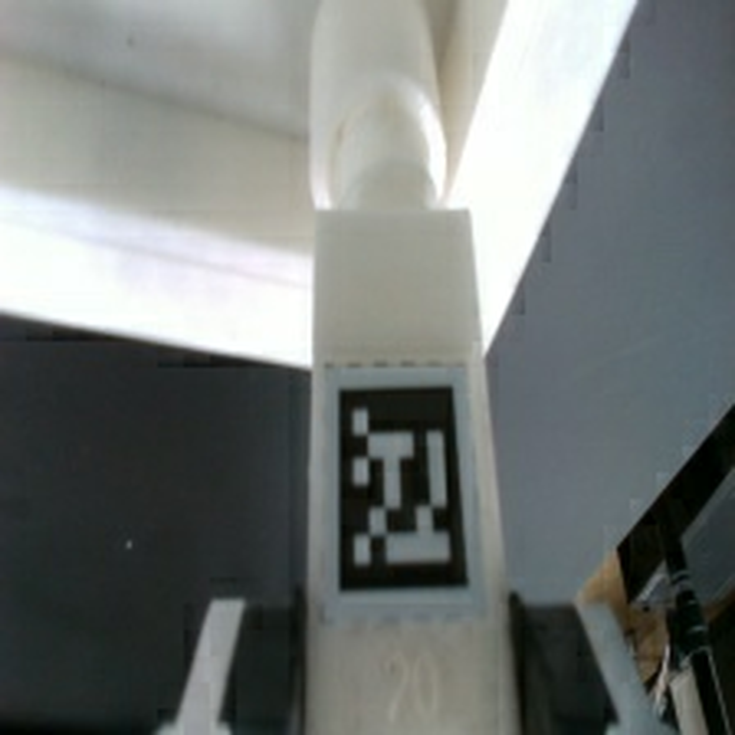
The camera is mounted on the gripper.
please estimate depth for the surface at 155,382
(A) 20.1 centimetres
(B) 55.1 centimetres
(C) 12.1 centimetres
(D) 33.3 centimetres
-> A
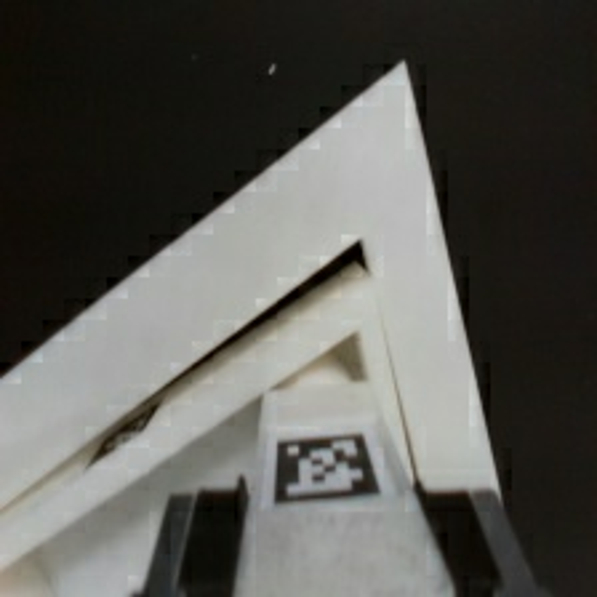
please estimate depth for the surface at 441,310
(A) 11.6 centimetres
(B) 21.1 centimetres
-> A
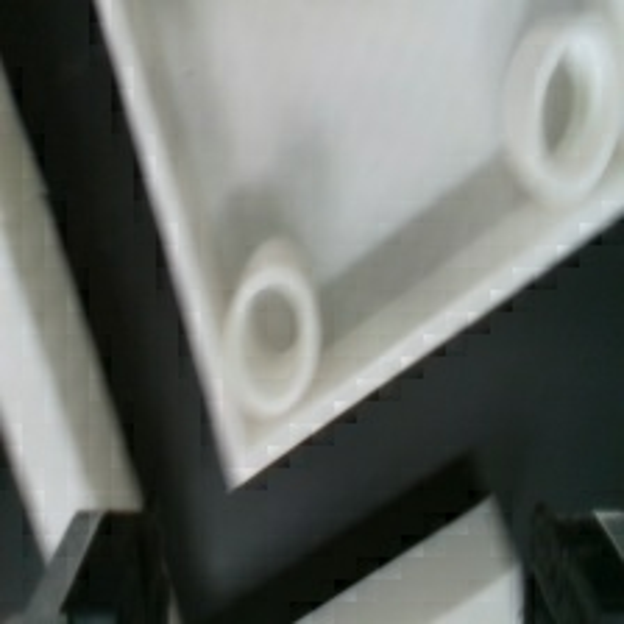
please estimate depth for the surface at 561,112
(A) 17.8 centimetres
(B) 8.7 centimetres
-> A
